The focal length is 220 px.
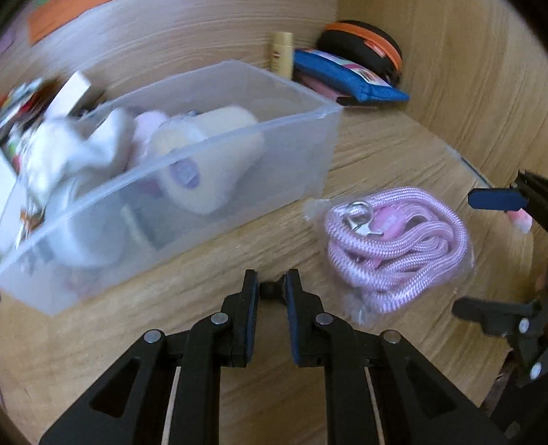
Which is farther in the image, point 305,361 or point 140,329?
point 140,329

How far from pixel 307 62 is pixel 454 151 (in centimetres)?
26.4

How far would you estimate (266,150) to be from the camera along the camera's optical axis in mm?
108

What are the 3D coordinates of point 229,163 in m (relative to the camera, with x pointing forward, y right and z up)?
(0.103, -0.022, 0.029)

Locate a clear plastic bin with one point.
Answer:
(187, 193)

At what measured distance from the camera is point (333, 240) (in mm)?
127

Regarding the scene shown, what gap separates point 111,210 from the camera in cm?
8.1

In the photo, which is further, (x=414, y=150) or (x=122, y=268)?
(x=414, y=150)

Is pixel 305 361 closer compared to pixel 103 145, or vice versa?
pixel 305 361

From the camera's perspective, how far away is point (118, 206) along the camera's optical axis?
8.2 centimetres

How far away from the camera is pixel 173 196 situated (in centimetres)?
9.9

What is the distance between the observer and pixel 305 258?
140mm

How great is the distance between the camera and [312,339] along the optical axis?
72 millimetres

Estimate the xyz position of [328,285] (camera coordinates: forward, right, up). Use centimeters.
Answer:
(12.9, 3.3, -3.9)

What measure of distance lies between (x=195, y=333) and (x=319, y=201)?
132mm

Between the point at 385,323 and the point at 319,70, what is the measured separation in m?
0.318

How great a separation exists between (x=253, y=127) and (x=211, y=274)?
0.296ft

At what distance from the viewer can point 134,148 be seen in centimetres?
13.9
